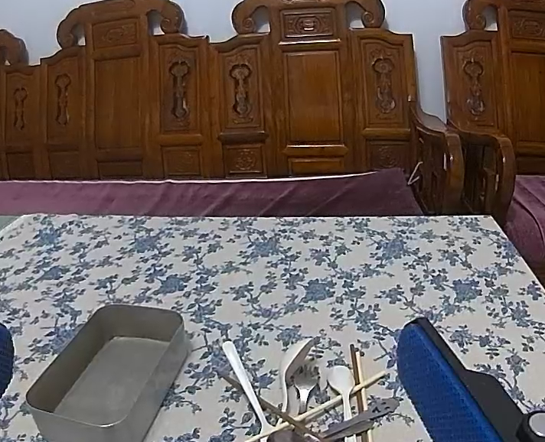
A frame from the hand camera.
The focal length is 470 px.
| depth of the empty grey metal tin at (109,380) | 52.8 centimetres |
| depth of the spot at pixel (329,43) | 151.5 centimetres |
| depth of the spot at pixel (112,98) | 164.1 centimetres |
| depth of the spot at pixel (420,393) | 10.6 centimetres |
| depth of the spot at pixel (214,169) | 162.3 centimetres |
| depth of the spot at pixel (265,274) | 76.8 centimetres |
